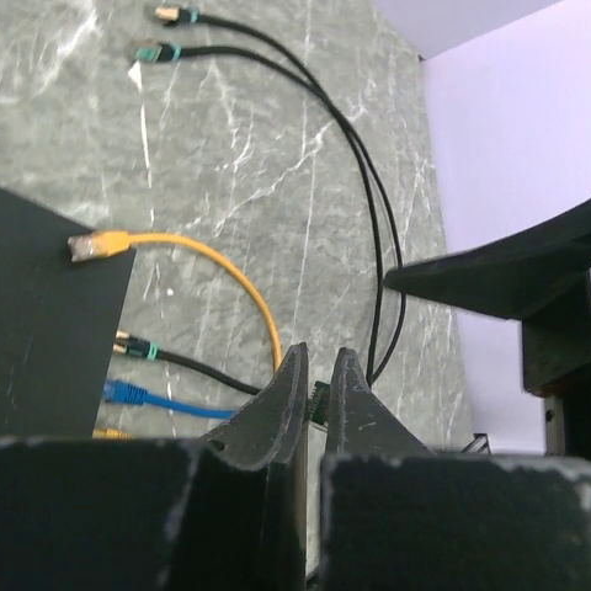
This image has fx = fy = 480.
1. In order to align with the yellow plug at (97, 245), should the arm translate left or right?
Easy: left.
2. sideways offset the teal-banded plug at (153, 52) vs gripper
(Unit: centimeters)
Close to 14.6 centimeters left.
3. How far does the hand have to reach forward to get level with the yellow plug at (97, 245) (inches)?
Estimated 4.1 inches.
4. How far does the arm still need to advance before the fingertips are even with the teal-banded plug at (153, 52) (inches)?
11.6 inches along the approach axis.
